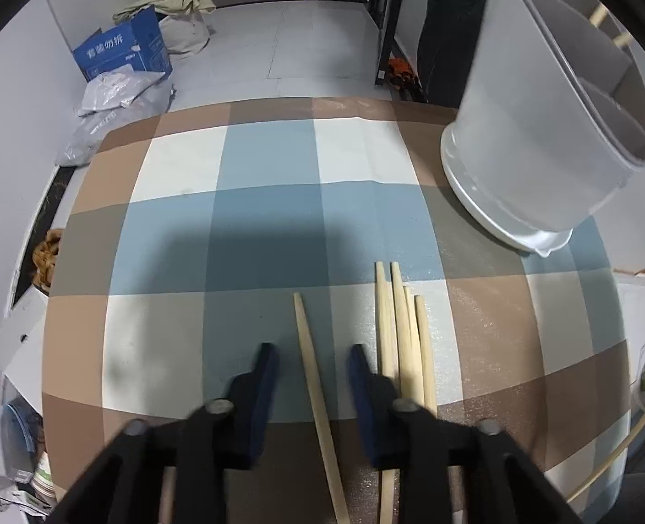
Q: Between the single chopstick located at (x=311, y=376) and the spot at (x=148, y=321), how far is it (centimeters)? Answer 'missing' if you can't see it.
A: 9 cm
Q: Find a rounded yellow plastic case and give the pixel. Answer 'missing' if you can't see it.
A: missing
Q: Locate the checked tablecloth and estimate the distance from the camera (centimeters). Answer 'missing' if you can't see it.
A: (x=228, y=230), 15 cm
